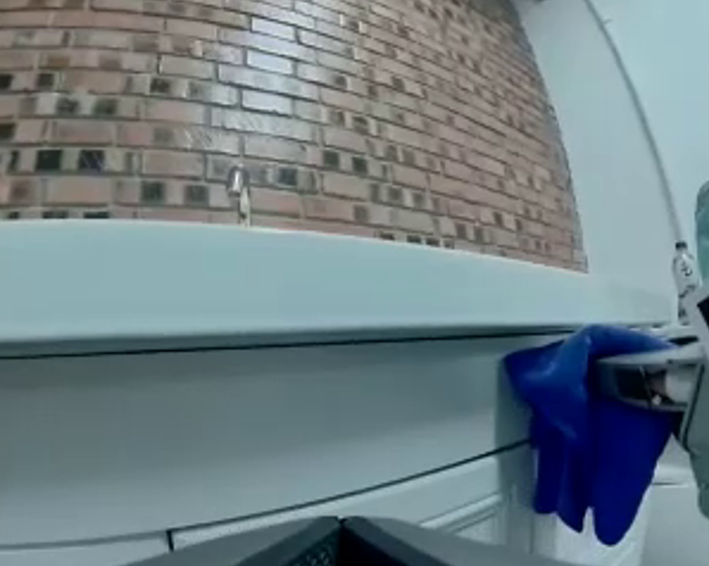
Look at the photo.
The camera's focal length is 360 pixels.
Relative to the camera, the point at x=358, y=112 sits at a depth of 0.886 m.
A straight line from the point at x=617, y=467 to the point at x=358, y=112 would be 0.895 m long.
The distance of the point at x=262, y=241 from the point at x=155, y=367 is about 0.081 m.
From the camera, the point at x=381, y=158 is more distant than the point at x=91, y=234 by 0.775 m.
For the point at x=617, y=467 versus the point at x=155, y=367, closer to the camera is the point at x=155, y=367.
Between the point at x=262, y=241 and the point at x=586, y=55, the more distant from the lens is the point at x=586, y=55.
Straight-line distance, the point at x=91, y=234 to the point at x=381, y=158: 0.846 m.
